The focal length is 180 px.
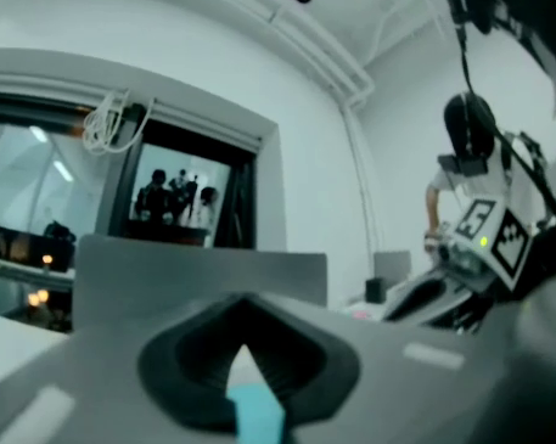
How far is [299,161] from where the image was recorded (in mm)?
1091

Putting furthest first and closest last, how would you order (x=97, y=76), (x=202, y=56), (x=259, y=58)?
(x=259, y=58)
(x=202, y=56)
(x=97, y=76)

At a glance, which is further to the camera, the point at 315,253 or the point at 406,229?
the point at 406,229

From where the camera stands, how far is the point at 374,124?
190.1 centimetres

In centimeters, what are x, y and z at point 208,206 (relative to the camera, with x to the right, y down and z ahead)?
(-45.1, -10.1, 113.4)

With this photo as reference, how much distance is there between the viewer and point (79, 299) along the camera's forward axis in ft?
0.787

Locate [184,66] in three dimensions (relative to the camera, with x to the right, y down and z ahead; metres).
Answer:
(-0.444, -0.795, 0.658)

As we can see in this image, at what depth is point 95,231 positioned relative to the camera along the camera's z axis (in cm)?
51.0

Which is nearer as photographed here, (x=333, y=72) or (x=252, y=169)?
(x=252, y=169)

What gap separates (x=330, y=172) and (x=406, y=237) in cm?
101.4

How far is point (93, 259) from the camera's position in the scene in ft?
0.892

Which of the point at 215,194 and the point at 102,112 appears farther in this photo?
the point at 215,194

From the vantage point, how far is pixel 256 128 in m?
1.035

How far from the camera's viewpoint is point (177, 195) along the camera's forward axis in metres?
0.995

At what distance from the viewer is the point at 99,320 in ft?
0.855

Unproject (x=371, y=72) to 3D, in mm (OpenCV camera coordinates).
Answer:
(1320, -1894, 1902)

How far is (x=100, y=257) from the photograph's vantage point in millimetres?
283

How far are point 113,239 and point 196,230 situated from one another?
2.507 ft

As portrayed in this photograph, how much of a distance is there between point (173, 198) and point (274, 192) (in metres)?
0.607

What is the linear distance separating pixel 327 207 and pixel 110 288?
1.167 metres

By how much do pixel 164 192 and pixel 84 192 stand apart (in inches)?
17.64

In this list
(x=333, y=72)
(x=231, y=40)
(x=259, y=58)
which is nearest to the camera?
(x=231, y=40)

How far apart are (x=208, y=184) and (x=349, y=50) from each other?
239.5 centimetres
